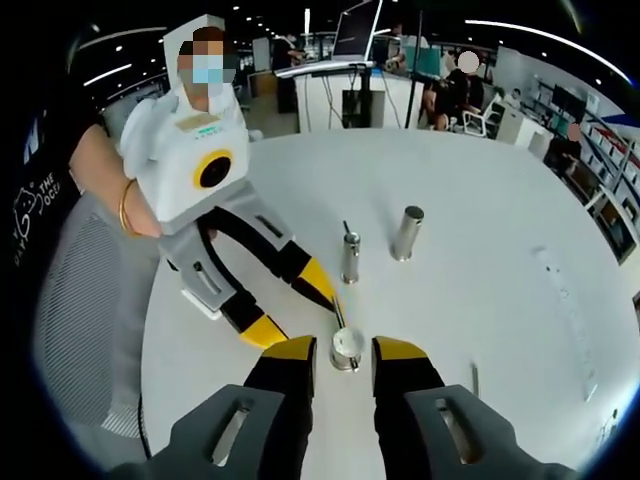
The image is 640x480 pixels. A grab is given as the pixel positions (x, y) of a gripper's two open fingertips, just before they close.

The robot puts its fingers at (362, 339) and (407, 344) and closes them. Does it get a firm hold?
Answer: No

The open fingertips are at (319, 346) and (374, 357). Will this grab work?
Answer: Yes

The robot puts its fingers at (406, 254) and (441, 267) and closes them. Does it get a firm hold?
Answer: No

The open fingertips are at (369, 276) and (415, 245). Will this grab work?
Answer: No

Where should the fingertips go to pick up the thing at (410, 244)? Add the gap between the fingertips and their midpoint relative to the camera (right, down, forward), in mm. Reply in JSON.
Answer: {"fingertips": [[389, 226], [425, 240]], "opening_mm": 42, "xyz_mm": [78, -11, 212]}

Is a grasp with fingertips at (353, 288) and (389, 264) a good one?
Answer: No

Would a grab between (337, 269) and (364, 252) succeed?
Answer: Yes

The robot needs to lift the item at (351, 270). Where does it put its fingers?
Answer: [[337, 271], [363, 250]]

